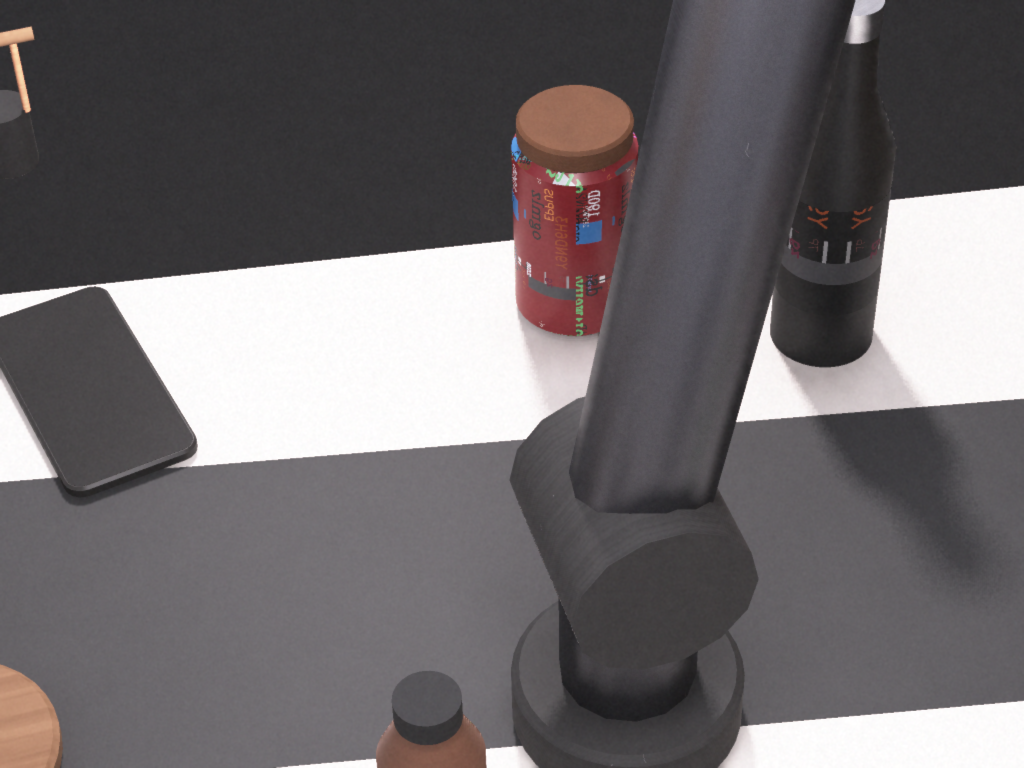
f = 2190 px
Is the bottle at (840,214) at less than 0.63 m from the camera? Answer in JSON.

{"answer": false}

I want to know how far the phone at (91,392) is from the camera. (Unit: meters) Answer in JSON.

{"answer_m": 1.25}

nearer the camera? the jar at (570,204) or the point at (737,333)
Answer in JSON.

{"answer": "point at (737,333)"}

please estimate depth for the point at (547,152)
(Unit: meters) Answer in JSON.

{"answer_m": 1.19}

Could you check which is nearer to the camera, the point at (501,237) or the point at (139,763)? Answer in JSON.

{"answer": "point at (139,763)"}

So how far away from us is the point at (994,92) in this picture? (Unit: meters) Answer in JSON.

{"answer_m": 2.86}

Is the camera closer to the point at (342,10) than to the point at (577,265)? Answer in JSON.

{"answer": false}

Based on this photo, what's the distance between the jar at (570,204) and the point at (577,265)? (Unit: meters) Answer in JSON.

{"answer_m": 0.04}

